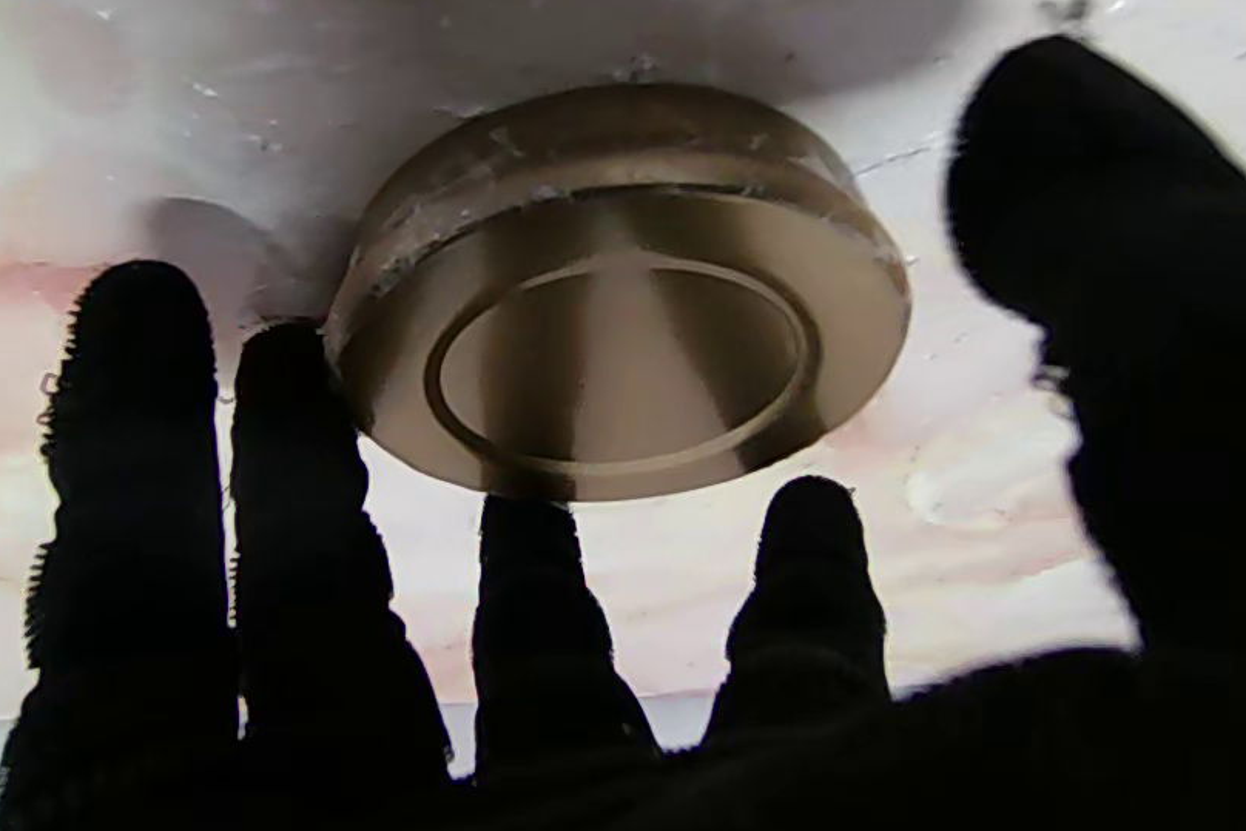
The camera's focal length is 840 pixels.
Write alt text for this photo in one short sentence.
Dark fingers spread around a shiny, bronze-toned disc with a raised ring, against a pale mottled background.
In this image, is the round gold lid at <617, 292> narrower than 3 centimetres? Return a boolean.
false
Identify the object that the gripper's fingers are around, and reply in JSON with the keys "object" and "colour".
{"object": "round lid-like disc", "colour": "gold-brown"}
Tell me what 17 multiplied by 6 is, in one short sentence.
17 multiplied by 6 is 102.
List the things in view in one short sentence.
In view are a round gold-brown lid-like object, the black fingers of a gripper, and a pale, pinkish mottled surface.
